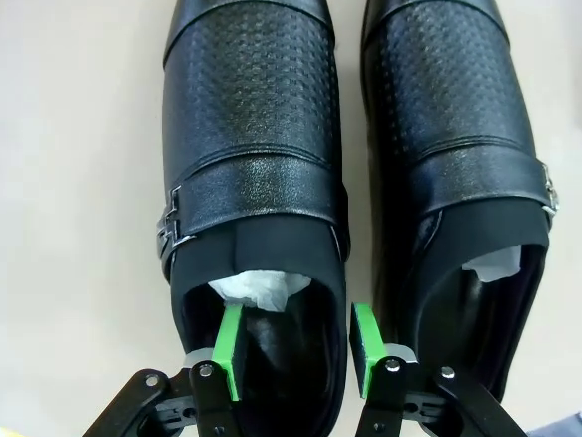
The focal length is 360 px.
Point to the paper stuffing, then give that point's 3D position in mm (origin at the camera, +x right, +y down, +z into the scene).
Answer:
(266, 285), at (-9, 25, 134)

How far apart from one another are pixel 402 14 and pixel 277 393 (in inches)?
6.94

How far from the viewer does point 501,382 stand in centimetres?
14.8

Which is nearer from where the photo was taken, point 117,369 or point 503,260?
point 503,260

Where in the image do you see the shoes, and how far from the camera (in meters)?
(256, 154), 0.126 meters

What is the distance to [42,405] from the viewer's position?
25.5 cm

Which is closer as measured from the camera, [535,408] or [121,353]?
[121,353]

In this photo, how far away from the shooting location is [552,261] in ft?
0.729

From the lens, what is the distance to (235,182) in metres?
0.123

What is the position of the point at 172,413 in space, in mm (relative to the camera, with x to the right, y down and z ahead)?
(-35, 58, 93)

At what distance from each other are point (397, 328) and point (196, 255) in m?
0.083

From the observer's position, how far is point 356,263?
0.218 metres

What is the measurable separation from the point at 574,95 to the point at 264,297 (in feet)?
0.806

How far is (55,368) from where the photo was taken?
0.791ft

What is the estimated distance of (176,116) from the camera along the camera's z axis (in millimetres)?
141

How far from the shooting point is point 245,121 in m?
0.129

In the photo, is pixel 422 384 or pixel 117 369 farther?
pixel 117 369

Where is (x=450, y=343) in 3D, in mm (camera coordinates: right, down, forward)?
(88, 69, 179)

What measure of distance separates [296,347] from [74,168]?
172 millimetres
